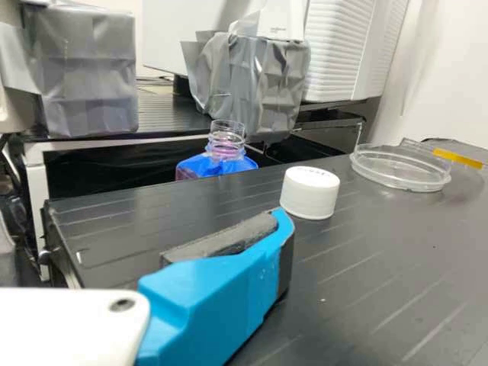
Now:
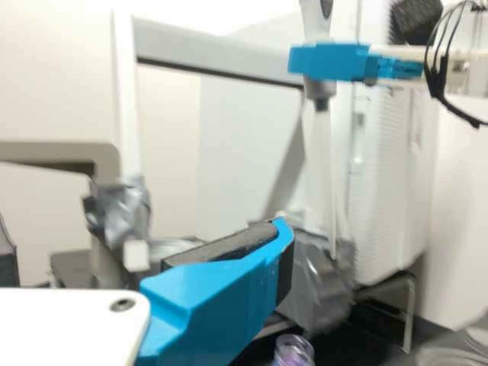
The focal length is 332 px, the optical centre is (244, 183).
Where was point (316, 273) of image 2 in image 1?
[261, 71]
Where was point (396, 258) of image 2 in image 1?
[350, 86]
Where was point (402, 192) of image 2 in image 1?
[371, 10]
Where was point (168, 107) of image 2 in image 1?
out of view
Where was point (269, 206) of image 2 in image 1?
[223, 16]
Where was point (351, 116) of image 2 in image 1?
out of view
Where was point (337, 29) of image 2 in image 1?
out of view
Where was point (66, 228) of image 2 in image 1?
out of view
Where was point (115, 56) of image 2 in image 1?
out of view
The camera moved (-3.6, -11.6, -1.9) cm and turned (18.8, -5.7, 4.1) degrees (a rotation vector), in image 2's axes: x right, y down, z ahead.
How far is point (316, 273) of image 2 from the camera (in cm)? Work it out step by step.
Same point in image 1: (261, 71)
Lens distortion: small
Corrected for the turn = (261, 71) rotated by (-18.8, 5.7, -4.1) degrees = (289, 181)
Disparity in y = 181 - 273 = -92 px
Pixels from centre = 181 - 183 = -2 px
Depth = (focal length · move down - pixels from centre · move ahead) / disparity = (332 · (-11.6) - (-2) · (-1.9)) / (-92) = (-3851.2 - 3.8) / (-92) = -3855 / (-92) = 41.9 cm
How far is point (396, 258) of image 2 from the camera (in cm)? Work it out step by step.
Same point in image 1: (350, 86)
Lens distortion: small
Corrected for the turn = (350, 86) rotated by (-18.8, 5.7, -4.1) degrees = (379, 188)
Disparity in y = 188 - 258 = -70 px
Pixels from centre = 188 - 183 = 5 px
Depth = (focal length · move down - pixels from centre · move ahead) / disparity = (332 · (-11.6) - 5 · (-1.9)) / (-70) = (-3851.2 - (-9.5)) / (-70) = -3841.7 / (-70) = 54.9 cm
